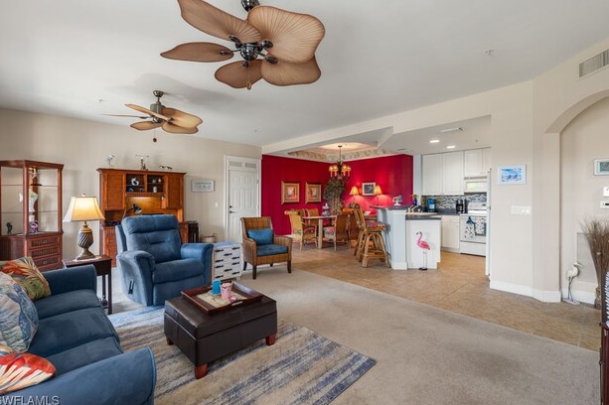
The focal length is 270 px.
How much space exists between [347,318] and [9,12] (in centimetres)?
388

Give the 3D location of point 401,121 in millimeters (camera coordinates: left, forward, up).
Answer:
(-1633, 4565, 1354)

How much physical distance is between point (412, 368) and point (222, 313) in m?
1.47

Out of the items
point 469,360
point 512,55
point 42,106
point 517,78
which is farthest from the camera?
point 42,106

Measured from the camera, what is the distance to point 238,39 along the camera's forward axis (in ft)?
5.92

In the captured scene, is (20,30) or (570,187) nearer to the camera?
(20,30)

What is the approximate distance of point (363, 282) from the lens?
159 inches

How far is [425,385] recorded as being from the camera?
1827mm

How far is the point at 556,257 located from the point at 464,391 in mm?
2548

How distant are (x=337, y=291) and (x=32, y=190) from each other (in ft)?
16.3

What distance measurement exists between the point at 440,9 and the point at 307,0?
1031 millimetres

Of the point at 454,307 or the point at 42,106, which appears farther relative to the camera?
the point at 42,106

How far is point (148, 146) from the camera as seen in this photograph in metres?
5.72

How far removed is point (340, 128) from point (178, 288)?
4.06 metres

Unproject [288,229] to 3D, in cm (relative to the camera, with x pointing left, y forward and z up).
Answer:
(48, 845, -84)

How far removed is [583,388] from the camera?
5.81 ft

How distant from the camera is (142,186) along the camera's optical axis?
5.38 meters

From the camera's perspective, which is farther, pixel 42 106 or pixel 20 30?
pixel 42 106

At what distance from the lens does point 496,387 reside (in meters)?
1.80

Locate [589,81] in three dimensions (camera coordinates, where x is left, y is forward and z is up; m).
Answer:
(-2.82, 2.66, 1.19)

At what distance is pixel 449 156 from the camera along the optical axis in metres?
6.50

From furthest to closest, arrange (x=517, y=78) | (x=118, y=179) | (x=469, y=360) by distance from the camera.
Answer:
(x=118, y=179)
(x=517, y=78)
(x=469, y=360)

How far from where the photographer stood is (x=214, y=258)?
3.88m
